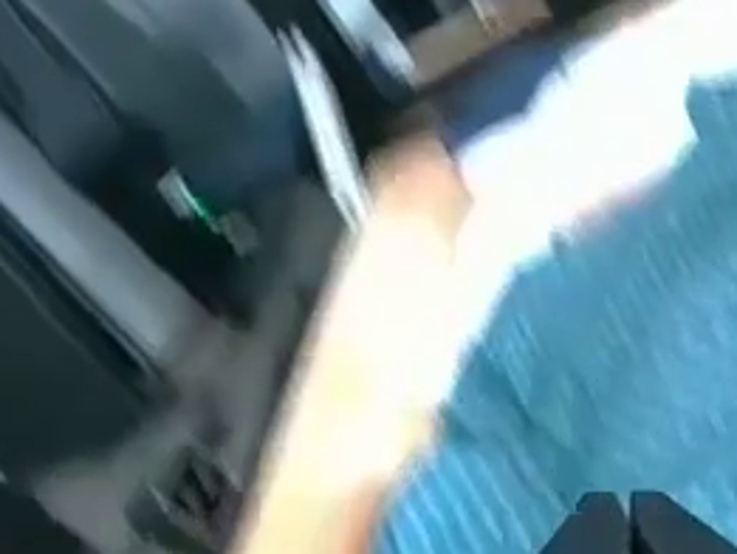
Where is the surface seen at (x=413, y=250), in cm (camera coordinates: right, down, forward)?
(3.3, -1.8, 63.2)

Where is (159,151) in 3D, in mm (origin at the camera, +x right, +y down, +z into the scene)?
(-498, -304, 2454)

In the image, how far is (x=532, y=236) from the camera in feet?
1.735

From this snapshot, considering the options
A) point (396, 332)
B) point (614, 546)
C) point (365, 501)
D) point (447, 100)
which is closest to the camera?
point (614, 546)

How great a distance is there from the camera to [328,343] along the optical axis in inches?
23.77

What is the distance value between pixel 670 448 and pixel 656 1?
0.559 meters

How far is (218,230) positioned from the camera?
2.545 m

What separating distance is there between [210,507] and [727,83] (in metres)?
0.332

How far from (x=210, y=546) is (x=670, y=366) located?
0.303 m

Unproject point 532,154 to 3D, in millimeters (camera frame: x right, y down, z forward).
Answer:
(108, -80, 598)

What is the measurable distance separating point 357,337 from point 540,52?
264 mm

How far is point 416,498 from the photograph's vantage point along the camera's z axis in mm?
323

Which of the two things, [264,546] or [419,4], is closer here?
[264,546]

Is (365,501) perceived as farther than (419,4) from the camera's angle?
No

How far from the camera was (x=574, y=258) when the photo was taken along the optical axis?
368 mm

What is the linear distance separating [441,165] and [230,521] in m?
0.328

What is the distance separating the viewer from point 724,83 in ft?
1.113

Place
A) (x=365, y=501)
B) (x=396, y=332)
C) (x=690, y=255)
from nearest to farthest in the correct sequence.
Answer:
(x=690, y=255)
(x=365, y=501)
(x=396, y=332)

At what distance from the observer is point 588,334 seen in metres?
0.332

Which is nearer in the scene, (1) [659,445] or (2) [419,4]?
(1) [659,445]

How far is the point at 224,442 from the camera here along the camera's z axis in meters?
0.537

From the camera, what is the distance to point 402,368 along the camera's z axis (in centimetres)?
51.9

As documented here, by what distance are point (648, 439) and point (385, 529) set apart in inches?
4.40
